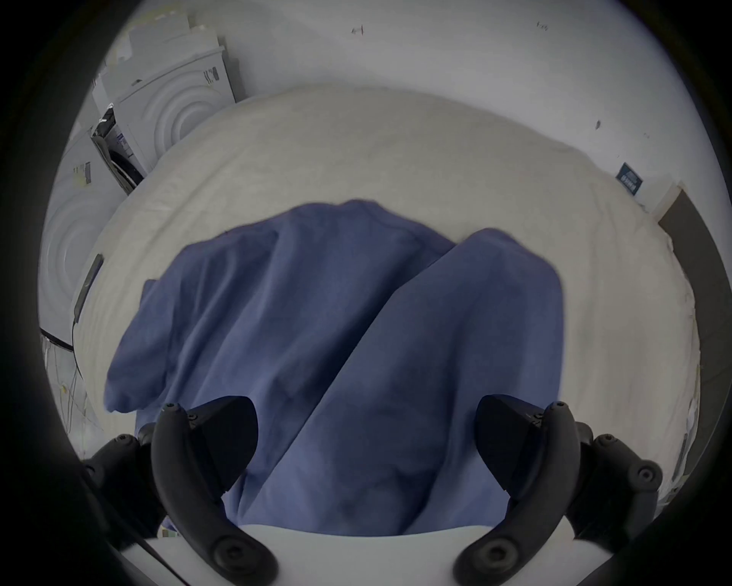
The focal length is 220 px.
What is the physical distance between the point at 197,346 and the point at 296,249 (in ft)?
0.381

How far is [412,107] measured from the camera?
398 millimetres

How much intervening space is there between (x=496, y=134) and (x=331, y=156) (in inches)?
15.42

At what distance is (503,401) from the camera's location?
69 millimetres

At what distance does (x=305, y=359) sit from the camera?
0.416 feet

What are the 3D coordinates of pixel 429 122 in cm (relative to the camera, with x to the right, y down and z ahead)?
(12.8, -34.9, 33.8)

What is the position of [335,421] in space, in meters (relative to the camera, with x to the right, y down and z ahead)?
(-0.016, 0.066, 0.099)

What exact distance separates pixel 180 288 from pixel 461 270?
0.753 ft

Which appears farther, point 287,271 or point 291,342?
point 287,271

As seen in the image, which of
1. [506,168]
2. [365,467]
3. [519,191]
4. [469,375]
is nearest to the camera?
[365,467]

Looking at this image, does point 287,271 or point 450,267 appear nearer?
point 450,267

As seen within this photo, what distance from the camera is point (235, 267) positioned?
0.164 meters

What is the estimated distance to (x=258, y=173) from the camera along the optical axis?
0.253 m

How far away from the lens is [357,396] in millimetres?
105

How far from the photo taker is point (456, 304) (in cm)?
12.7

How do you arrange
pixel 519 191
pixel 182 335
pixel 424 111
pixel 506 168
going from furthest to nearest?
pixel 424 111
pixel 506 168
pixel 519 191
pixel 182 335

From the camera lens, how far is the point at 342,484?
80 mm

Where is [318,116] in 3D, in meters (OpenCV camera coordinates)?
(-0.103, -0.379, 0.354)

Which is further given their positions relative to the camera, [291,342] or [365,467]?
[291,342]

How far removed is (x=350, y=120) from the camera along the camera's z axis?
1.101ft

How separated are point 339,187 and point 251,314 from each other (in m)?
0.168

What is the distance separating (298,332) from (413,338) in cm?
7.5

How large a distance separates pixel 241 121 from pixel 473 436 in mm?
737
